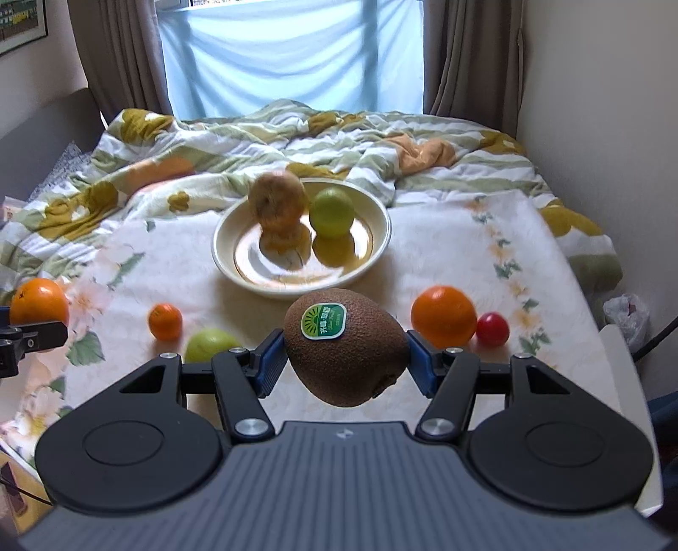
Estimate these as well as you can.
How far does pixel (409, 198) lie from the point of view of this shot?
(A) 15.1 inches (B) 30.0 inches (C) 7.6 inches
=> (B) 30.0 inches
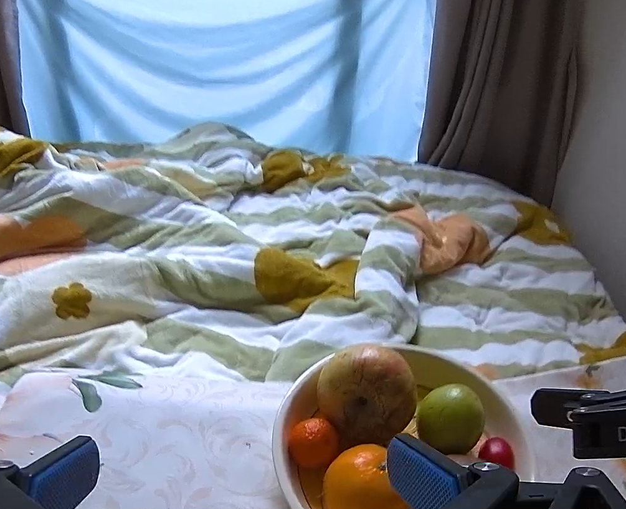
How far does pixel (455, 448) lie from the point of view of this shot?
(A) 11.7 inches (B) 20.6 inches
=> (A) 11.7 inches
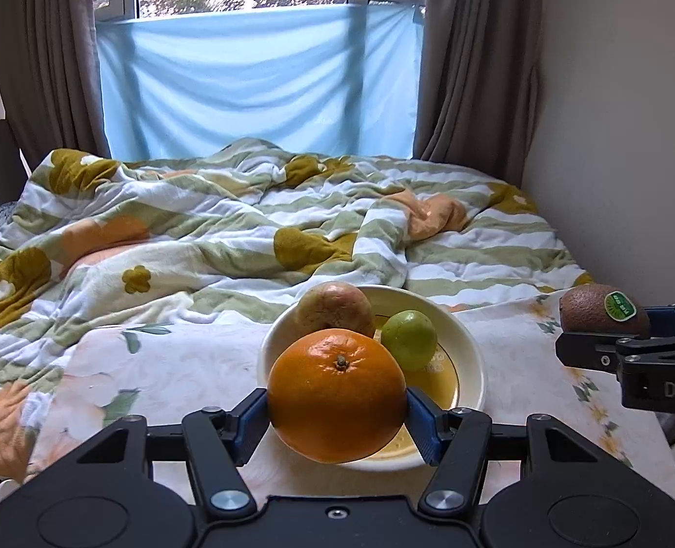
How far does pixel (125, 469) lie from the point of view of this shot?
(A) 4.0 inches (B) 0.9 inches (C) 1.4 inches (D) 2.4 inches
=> (D) 2.4 inches
